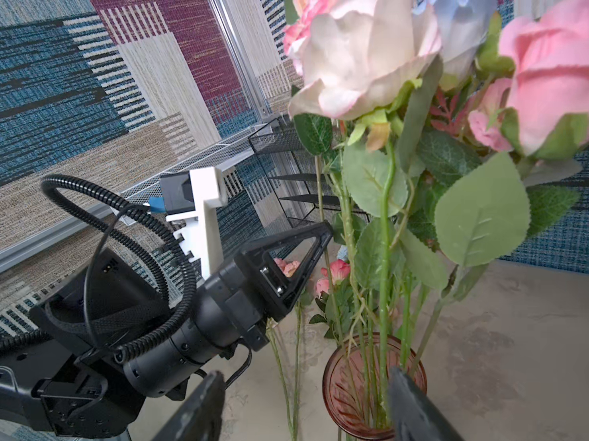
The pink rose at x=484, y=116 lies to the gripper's right.
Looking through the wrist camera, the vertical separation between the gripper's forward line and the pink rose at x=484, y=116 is 0.077 meters up.
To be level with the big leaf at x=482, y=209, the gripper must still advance 0.071 meters.
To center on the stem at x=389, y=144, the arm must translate right.
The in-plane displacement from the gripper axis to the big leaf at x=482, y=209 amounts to 0.092 meters to the right and 0.036 meters up.
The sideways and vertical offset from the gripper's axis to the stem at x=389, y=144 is 0.047 meters to the right and 0.062 meters up.
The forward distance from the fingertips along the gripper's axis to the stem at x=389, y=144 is 0.102 meters.
